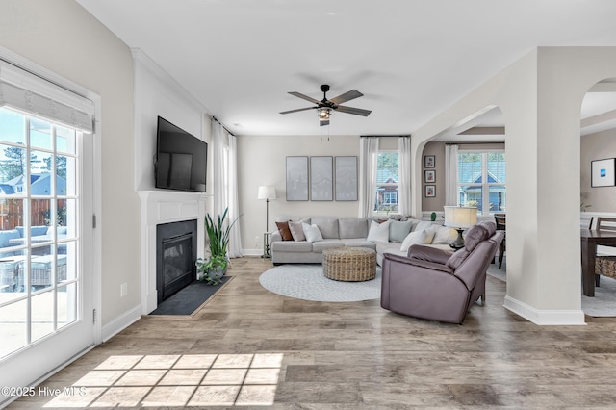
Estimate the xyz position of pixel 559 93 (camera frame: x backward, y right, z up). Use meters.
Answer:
(-2.77, 2.39, 1.06)

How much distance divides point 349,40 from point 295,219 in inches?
155

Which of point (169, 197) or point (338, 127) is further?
point (338, 127)

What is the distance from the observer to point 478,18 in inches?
90.6

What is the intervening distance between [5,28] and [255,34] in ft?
5.24

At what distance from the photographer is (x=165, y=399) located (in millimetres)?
1712

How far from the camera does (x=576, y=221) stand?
2789mm

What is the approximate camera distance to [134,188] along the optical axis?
2885mm

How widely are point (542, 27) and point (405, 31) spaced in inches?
44.7

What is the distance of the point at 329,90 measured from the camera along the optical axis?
12.4 feet

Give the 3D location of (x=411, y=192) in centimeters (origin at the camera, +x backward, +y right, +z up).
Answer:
(-634, 225, 28)

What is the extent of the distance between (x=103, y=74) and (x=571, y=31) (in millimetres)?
4007

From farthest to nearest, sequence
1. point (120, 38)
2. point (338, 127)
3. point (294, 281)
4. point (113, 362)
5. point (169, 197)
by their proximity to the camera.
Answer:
point (338, 127) → point (294, 281) → point (169, 197) → point (120, 38) → point (113, 362)

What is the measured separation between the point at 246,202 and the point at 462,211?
430 centimetres

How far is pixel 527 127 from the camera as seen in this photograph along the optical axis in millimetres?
2871

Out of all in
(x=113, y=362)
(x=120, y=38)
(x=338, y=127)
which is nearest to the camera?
(x=113, y=362)

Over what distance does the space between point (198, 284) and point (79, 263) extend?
201 centimetres

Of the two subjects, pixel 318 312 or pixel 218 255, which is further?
pixel 218 255

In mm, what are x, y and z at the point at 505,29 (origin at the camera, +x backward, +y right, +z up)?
(-2451, 1663, 1477)

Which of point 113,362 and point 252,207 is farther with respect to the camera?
point 252,207

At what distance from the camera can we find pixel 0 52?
5.25 feet

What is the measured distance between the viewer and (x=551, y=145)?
2.77 m

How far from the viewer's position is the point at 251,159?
6387 mm
